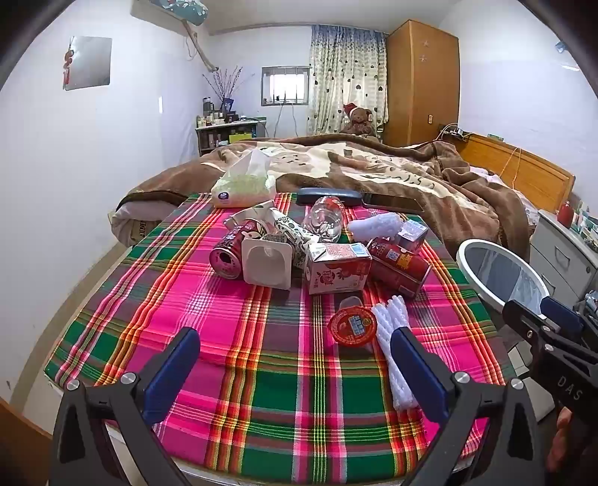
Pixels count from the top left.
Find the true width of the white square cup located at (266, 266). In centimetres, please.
I'd estimate 6.2 centimetres.
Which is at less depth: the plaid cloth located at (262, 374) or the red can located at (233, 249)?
the plaid cloth
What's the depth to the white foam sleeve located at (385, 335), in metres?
Estimated at 0.199 metres.
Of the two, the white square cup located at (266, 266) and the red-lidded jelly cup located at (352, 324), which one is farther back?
My answer is the white square cup.
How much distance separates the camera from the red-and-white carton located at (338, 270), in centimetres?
25.6 centimetres.
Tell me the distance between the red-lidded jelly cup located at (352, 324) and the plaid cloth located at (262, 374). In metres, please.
It comes to 0.094 metres.
